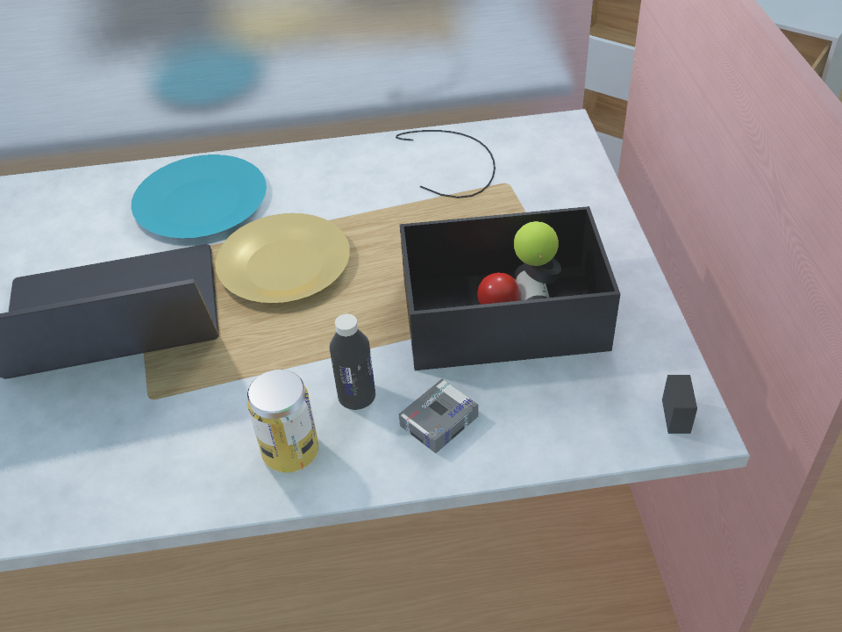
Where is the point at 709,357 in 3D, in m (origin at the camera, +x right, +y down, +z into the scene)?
(0.502, 0.072, 1.588)

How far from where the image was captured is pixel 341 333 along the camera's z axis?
1231 mm

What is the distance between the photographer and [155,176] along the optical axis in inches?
67.51

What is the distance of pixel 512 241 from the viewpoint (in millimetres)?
1467

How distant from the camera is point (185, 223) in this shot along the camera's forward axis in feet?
5.374

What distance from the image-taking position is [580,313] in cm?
131.8

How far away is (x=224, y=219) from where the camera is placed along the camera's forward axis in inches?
64.61

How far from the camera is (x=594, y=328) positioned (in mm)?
1343

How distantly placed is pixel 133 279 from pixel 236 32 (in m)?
0.506

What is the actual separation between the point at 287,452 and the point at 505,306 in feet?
1.194

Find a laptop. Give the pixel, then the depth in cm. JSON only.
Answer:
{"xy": [109, 314], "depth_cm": 127.2}

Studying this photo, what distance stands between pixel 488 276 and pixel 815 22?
51.81 inches

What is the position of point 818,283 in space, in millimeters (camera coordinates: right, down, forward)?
(512, -42, 1178)

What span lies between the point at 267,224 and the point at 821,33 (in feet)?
4.682

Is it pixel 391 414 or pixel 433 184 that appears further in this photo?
pixel 433 184

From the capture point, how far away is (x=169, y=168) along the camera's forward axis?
1.731 m

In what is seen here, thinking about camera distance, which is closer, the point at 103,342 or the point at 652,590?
the point at 103,342
